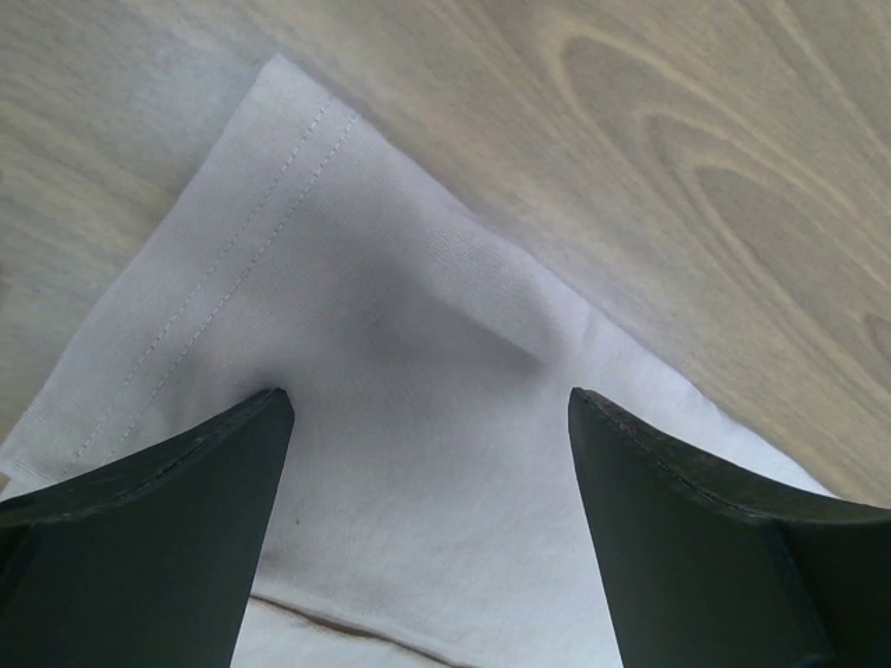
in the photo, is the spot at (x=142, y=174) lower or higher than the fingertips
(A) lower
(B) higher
B
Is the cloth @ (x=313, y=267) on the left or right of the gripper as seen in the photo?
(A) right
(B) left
B
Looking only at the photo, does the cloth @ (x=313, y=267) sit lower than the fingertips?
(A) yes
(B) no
B
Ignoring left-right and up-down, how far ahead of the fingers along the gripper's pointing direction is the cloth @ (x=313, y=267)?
26 mm
